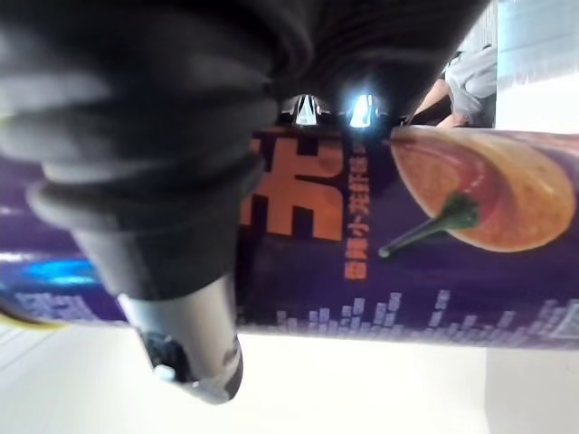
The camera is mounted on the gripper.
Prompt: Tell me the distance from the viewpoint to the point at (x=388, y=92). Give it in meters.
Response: 0.081 m

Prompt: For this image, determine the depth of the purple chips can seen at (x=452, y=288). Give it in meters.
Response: 0.076 m

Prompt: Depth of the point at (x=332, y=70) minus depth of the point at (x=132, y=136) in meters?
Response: 0.027 m

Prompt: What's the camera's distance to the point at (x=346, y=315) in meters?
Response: 0.080 m

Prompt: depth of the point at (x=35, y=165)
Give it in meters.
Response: 0.078 m

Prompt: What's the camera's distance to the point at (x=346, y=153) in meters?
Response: 0.081 m

